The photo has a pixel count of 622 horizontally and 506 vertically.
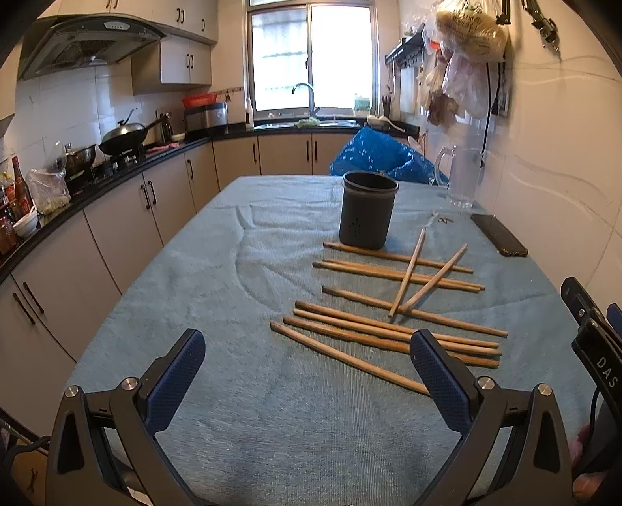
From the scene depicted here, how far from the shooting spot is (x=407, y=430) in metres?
0.142

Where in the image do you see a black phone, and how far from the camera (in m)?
(499,233), 0.399 m

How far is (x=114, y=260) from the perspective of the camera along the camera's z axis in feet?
2.549

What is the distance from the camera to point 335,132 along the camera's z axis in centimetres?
142.4

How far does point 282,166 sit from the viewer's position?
159.3cm

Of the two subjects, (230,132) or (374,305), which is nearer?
(374,305)

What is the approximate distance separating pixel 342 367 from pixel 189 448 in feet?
0.499

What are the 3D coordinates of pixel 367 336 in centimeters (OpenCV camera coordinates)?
(5.7, 8.3, 22.9)

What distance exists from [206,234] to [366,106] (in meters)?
1.944

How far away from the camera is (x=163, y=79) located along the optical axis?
3.607 feet

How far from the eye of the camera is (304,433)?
0.147 m

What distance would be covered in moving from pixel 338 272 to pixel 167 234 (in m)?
1.188

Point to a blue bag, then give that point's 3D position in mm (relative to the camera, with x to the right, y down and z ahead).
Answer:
(383,155), at (289, -388, 881)

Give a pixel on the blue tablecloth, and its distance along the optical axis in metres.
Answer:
(270,392), 0.178 metres

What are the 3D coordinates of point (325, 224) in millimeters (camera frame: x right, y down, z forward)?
(25, -50, 428)

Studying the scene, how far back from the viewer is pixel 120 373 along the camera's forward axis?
0.172m

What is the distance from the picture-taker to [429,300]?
268 mm

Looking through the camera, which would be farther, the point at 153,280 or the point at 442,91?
the point at 442,91

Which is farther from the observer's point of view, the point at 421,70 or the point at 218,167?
the point at 218,167

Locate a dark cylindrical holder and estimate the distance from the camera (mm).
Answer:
[368, 209], 320 mm

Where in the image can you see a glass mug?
(463, 174)

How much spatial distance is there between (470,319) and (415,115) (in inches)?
62.67
